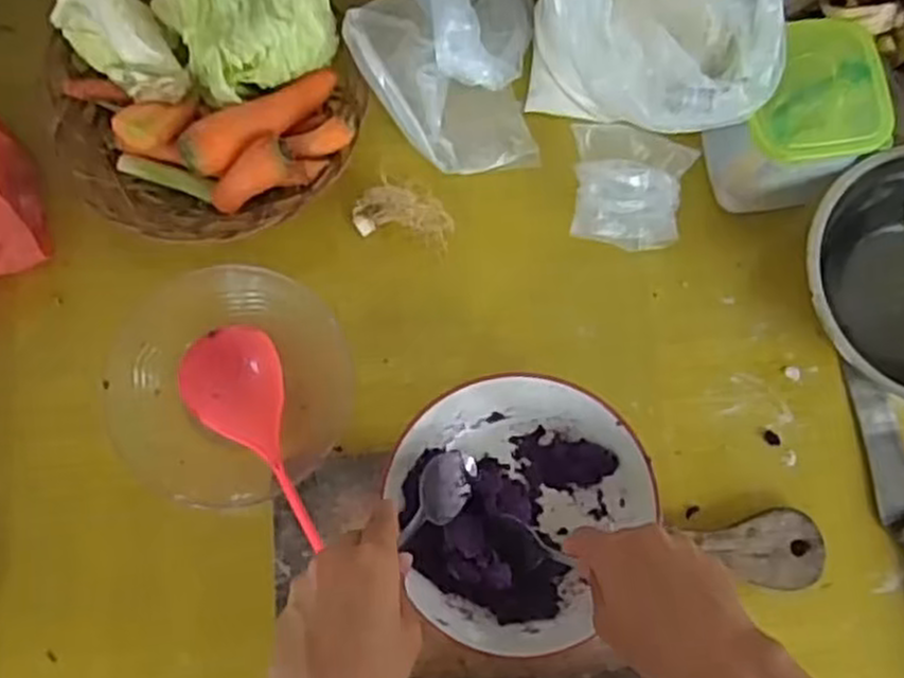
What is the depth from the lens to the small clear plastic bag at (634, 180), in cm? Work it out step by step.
Opposite edges: (577, 156), (698, 156)
Physical size parallel to the image plane ≈ 8.9 cm
Size in the image = 698 - 577 = 121 px
Focal length ≈ 840 px
Distance = focal length · physical size / size in the image = 840 · 8.9 / 121 = 61.8 cm
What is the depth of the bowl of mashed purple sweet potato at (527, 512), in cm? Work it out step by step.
Opposite edges: (522, 376), (522, 659)
Physical size parallel to the image plane ≈ 18.4 cm
Size in the image = 659 - 376 = 283 px
Distance = focal length · physical size / size in the image = 840 · 18.4 / 283 = 54.6 cm
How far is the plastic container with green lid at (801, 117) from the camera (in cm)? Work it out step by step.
Opposite edges: (798, 20), (798, 206)
Physical size parallel to the image plane ≈ 13.2 cm
Size in the image = 206 - 20 = 186 px
Distance = focal length · physical size / size in the image = 840 · 13.2 / 186 = 59.6 cm
